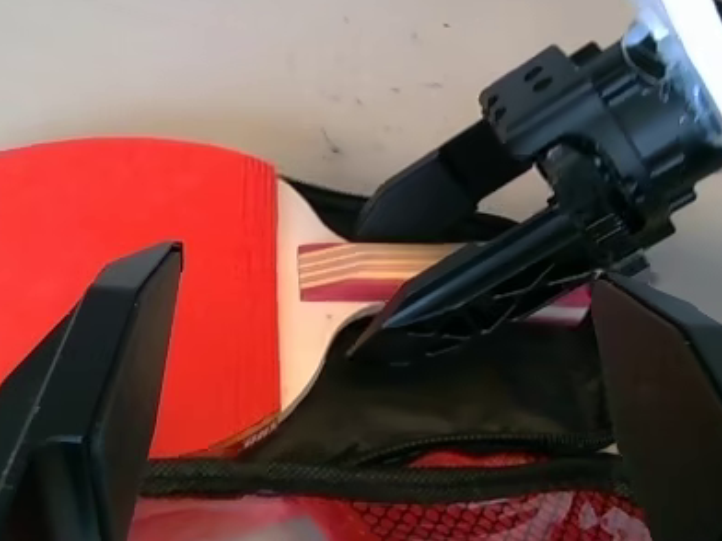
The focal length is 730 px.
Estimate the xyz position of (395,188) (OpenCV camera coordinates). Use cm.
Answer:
(1.2, -3.0, 27.0)

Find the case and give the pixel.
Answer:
[474, 398]

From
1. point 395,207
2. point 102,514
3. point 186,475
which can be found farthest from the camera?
point 395,207

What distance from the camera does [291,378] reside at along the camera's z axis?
22.3cm

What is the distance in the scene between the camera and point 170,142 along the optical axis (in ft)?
0.933

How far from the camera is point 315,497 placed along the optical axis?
0.199 meters

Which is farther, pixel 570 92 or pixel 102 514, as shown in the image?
pixel 570 92

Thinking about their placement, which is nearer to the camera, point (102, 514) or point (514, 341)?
point (102, 514)

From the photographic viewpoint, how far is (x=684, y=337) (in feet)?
0.328

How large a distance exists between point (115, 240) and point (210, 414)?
0.251ft

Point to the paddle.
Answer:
(70, 287)

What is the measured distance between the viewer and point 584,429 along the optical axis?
0.241 meters

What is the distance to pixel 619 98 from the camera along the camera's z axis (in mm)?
207

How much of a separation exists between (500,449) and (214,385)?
0.294 ft

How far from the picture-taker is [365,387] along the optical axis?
0.787 ft

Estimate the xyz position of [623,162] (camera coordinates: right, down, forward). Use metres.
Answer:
(0.073, -0.030, 0.206)

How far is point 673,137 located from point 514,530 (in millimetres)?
118

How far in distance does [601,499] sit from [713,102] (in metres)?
0.116

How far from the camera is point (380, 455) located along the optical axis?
8.61 inches
